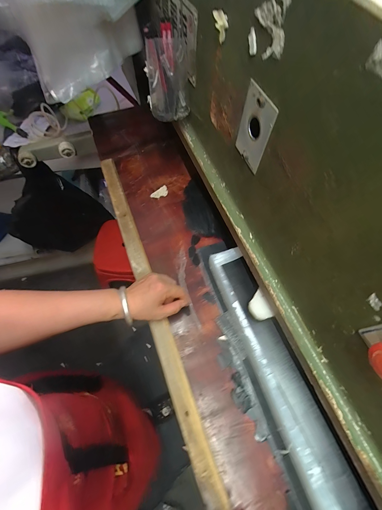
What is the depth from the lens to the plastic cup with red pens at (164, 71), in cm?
43.5
